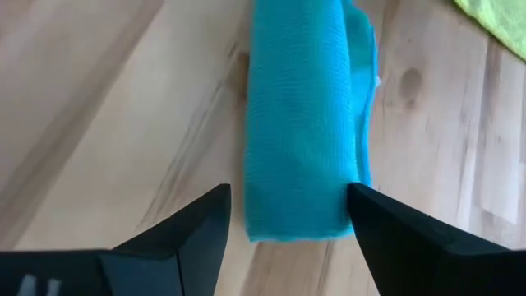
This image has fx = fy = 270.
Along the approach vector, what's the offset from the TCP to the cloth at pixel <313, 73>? 0.9 inches
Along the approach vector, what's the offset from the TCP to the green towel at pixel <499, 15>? 5.9 inches
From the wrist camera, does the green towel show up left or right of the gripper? right
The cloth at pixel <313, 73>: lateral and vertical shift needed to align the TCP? right 0.4 inches / up 1.8 inches
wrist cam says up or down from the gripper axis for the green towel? up
